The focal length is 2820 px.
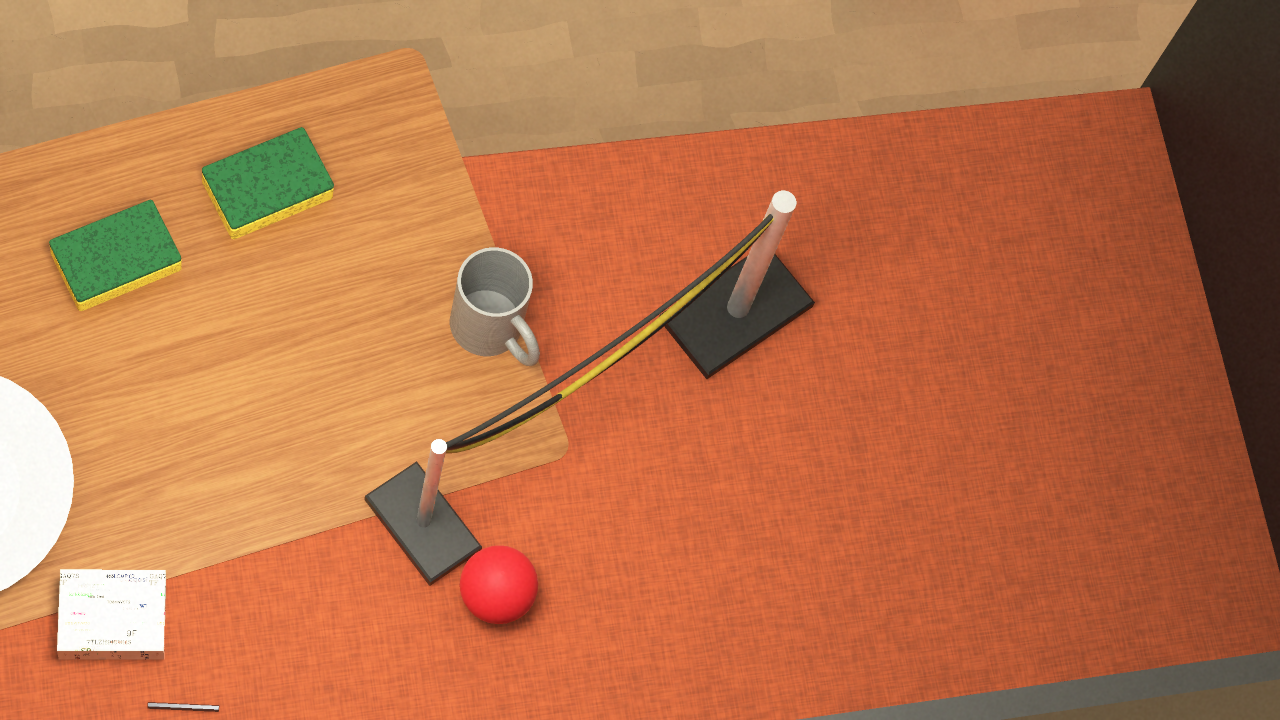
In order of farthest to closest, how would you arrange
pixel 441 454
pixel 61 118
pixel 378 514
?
pixel 61 118
pixel 378 514
pixel 441 454

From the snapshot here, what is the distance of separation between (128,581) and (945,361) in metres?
0.760

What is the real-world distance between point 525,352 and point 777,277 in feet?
0.812

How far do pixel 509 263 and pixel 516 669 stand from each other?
0.353m

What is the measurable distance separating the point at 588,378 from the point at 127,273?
0.421m

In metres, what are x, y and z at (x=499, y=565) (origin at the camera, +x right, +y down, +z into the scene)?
(-0.118, 0.173, 2.370)

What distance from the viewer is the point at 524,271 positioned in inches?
96.44

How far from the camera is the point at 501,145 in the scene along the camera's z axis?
343.9cm

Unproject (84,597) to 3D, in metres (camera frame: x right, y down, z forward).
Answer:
(-0.462, 0.198, 2.347)

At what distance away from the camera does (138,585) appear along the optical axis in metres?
2.357

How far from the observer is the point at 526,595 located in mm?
2376

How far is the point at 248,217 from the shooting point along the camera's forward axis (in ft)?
8.187

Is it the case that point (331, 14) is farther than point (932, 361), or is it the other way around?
point (331, 14)

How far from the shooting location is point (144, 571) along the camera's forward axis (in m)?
2.363

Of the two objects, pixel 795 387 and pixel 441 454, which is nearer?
pixel 441 454

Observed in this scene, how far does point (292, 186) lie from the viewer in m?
2.512

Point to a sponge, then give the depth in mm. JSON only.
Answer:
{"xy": [115, 255], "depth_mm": 2466}

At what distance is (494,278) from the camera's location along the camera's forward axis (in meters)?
2.501
